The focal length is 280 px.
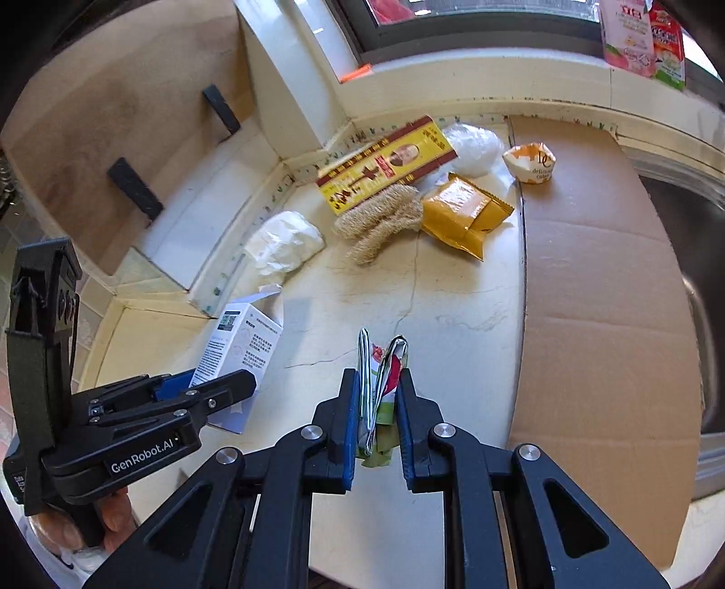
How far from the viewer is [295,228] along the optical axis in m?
0.25

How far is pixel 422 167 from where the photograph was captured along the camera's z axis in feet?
0.77

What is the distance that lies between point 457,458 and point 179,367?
13.02 inches

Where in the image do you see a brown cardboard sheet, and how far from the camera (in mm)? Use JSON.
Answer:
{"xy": [598, 281], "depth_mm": 153}

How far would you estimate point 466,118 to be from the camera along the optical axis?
32.0 centimetres

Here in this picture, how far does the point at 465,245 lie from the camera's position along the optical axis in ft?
0.65

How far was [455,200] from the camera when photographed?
0.20m

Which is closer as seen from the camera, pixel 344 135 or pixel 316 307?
pixel 316 307

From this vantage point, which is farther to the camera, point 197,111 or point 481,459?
point 197,111

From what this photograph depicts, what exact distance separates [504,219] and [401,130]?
129 mm

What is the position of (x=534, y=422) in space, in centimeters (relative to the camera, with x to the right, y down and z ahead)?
(9.1, 6.2, 13.0)

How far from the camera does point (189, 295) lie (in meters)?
0.27

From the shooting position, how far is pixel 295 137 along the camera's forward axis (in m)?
0.34

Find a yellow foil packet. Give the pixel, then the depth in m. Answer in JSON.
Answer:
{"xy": [467, 215], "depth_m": 0.190}

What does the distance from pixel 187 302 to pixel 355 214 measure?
21.5 centimetres

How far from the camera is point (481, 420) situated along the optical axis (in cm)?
14.9

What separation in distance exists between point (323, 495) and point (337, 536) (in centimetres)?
3.1

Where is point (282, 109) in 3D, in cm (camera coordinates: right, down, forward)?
(-12.5, -27.9, 29.8)

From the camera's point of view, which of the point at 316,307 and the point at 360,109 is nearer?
the point at 316,307
